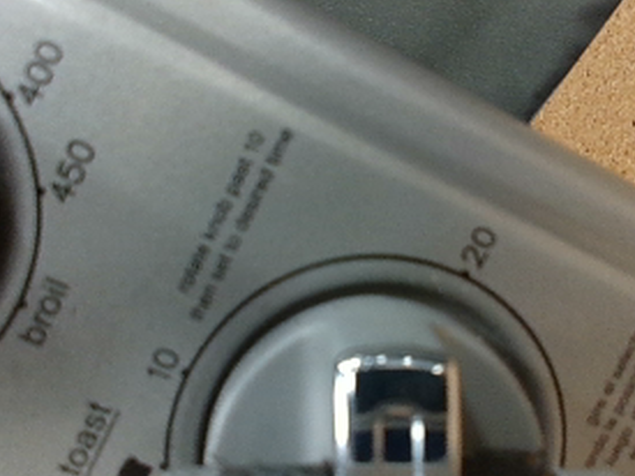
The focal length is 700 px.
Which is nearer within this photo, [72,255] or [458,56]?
[72,255]

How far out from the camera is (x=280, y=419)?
0.072 metres

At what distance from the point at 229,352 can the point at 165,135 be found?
0.076 ft

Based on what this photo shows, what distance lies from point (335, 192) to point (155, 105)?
0.064 ft

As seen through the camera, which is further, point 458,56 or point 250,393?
point 458,56

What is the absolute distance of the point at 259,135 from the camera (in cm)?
7.0

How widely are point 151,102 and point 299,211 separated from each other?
0.018m

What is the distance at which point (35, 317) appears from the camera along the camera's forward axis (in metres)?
0.071

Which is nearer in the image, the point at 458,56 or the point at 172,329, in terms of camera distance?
the point at 172,329

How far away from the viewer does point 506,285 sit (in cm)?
7.5

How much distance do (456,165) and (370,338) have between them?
0.065ft

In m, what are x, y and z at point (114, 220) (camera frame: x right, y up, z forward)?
(-0.020, 0.002, 0.070)

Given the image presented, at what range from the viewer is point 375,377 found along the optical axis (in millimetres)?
67

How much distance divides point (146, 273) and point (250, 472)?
0.022 meters

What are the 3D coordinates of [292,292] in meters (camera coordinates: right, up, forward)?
(-0.003, -0.006, 0.073)

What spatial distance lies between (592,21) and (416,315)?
29.0 centimetres

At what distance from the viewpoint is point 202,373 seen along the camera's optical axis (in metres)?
0.073

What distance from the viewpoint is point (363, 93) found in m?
0.071

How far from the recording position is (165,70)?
0.068 m

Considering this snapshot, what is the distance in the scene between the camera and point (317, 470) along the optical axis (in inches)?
2.75

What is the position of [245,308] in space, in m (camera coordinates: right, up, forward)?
(-0.007, -0.007, 0.073)
